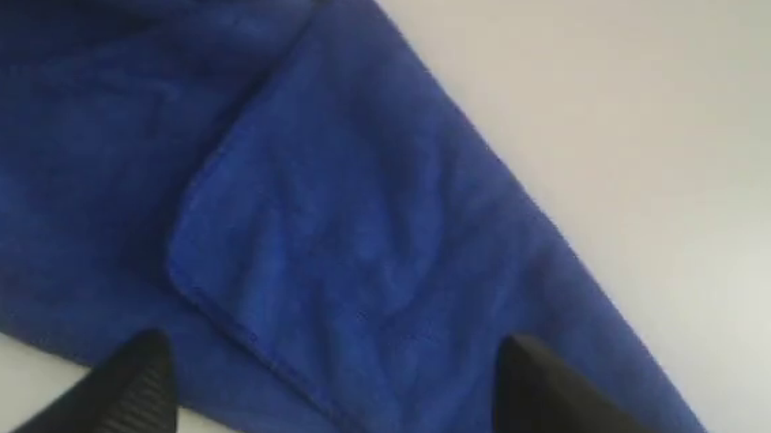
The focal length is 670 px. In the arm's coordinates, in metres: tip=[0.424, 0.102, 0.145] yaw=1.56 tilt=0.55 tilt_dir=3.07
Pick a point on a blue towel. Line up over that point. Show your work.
Blue towel: at (151, 138)
Going straight down, the gripper lands at: (309, 361)
Gap right in the picture ≈ -0.064 m
Gap up in the picture ≈ 0.084 m
Picture right, in the arm's axes = (cos(yaw), sin(yaw)) = (cos(1.56), sin(1.56)) = (0.011, 1.000)
Picture up, in the arm's axes = (-sin(yaw), cos(yaw)) = (-1.000, 0.011)
Move = gap right · picture right + gap up · picture up = -0.064 · (0.011, 1.000) + 0.084 · (-1.000, 0.011) = (-0.085, -0.063) m
New position = tip + move = (0.424, 0.102) + (-0.085, -0.063) = (0.339, 0.039) m
Length of the move = √((-0.085)² + (-0.063)²) = 0.106 m
Lined up before the move (within 0.02 m)? 0.106 ≥ 0.02, so no
